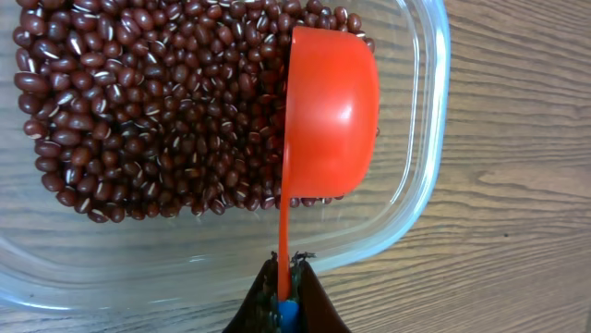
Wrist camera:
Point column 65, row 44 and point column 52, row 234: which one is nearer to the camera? point column 65, row 44
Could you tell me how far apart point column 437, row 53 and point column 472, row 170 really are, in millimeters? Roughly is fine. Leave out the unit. 103
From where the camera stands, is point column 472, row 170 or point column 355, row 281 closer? point column 355, row 281
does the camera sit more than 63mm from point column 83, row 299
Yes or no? yes
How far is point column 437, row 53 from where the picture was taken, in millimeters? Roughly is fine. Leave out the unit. 201
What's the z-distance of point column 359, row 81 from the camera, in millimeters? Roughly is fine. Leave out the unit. 102
